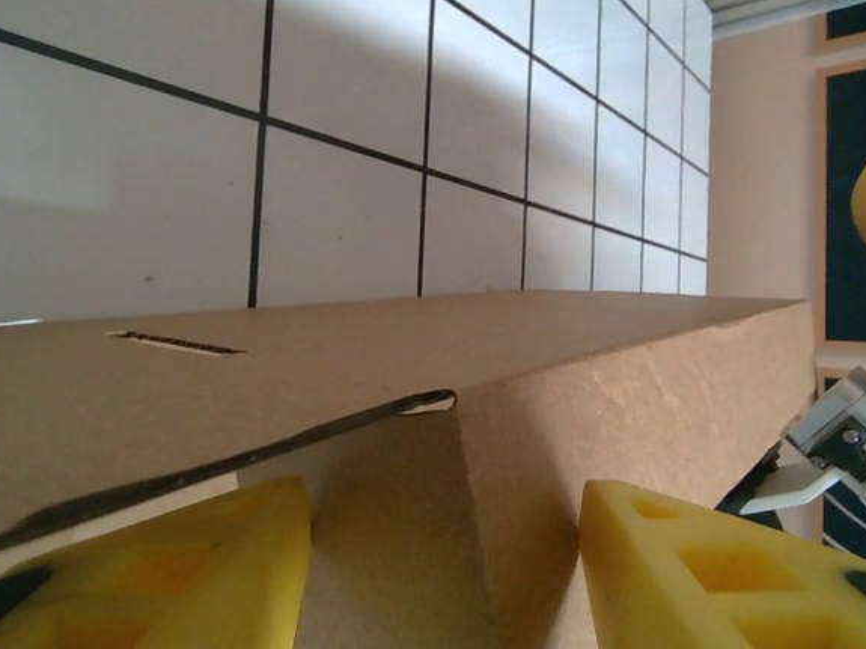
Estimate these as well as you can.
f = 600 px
### Estimate depth: the plain brown cardboard box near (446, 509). Give it in inches.
3.2 inches

